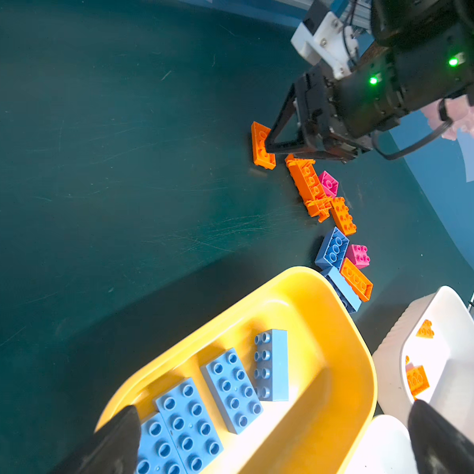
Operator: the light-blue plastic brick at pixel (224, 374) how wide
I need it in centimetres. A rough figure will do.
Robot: 3 centimetres
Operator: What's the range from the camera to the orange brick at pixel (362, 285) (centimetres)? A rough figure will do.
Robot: 41 centimetres
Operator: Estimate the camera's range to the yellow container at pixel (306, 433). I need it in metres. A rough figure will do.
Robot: 0.29 metres
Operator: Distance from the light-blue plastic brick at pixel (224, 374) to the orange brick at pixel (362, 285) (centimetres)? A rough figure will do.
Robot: 25 centimetres
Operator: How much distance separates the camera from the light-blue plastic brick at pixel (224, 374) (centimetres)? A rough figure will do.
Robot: 25 centimetres
